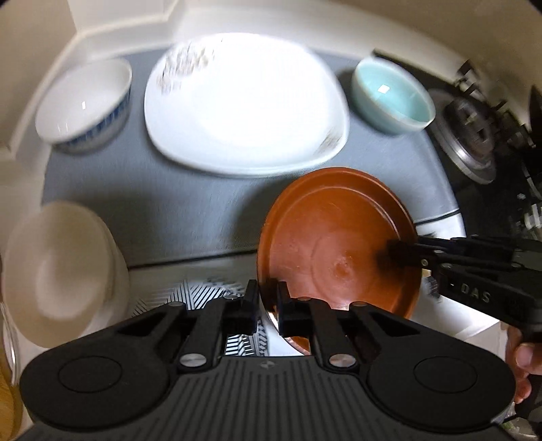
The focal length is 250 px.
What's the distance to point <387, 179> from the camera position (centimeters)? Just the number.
27.0
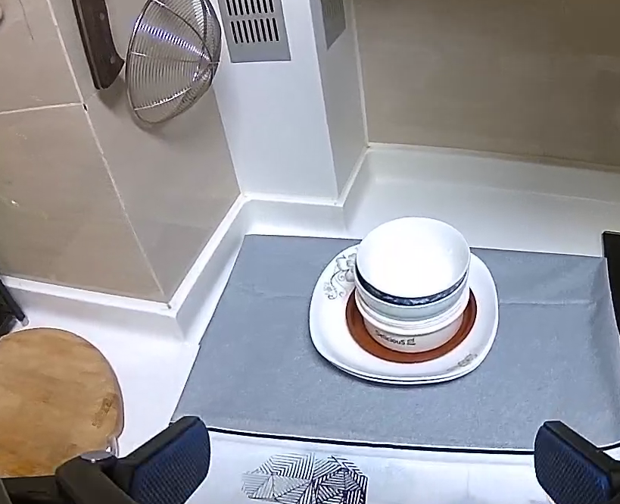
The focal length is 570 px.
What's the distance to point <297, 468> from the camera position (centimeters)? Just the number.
52.1
